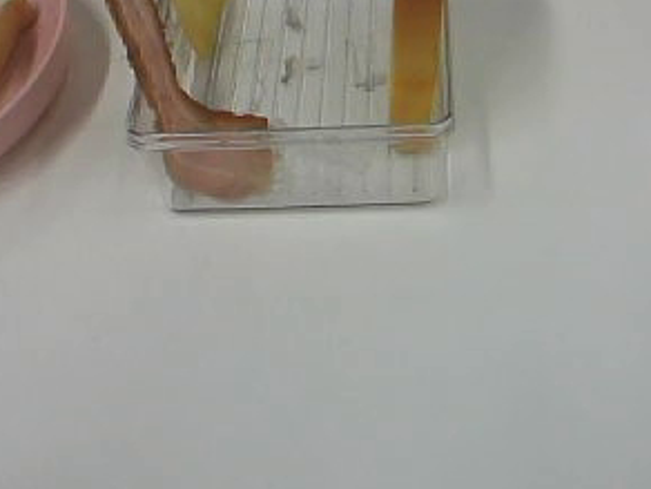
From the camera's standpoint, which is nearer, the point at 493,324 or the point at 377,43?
the point at 493,324

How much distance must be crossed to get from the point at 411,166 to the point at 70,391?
16.3 cm

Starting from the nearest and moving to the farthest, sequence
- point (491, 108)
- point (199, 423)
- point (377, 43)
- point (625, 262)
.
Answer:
point (199, 423), point (625, 262), point (491, 108), point (377, 43)

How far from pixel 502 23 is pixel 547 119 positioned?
0.072m

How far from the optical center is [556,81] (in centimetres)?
51.9

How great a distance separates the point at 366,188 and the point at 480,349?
0.090 meters

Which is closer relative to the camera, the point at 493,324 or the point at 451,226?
the point at 493,324

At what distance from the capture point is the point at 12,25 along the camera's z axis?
1.816ft

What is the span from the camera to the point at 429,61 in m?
0.452

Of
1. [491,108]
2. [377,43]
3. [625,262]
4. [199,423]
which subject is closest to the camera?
[199,423]

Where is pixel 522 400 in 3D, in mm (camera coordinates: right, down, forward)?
(72, 57, 405)

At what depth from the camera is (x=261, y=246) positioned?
0.470 m

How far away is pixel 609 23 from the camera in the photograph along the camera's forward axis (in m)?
0.542

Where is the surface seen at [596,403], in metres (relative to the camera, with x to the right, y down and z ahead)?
(0.099, 0.058, 0.400)

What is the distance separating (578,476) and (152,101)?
22.6 cm

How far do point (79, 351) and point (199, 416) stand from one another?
6.1 centimetres

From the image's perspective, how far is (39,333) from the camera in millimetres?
451

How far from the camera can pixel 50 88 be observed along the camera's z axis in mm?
523

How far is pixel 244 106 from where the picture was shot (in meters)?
0.528

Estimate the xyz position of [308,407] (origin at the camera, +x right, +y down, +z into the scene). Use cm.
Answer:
(-0.6, 6.1, 41.3)

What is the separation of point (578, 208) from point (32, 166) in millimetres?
246

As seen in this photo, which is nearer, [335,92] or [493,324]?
[493,324]

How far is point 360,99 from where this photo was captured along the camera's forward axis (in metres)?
0.523
